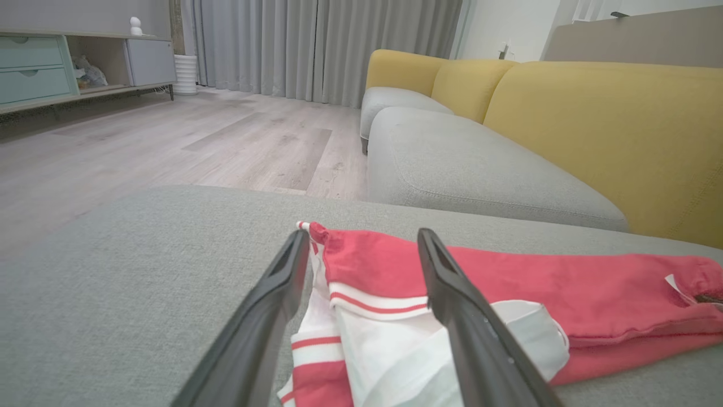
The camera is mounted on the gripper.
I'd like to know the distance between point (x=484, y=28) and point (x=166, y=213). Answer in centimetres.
288
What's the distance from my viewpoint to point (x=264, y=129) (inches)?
78
